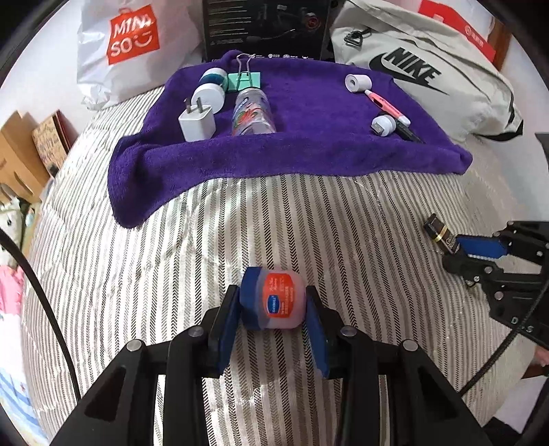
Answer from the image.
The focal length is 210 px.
does the striped bed cover located at (171, 261) sit further than 320 mm away from the lens
Answer yes or no.
Answer:
No
Could you tell me how far apart the small Vaseline jar located at (274, 298) and the white roll located at (357, 82) really are (mm)? Roughly is fine. Reply in plain English.
Answer:
It comes to 306 mm.
Measure the straight-line distance from the purple towel located at (309, 137) to the teal-and-white cylinder located at (213, 77). In mm, please. Roughly is fine. Reply in plain English.
Answer:
About 154 mm apart.
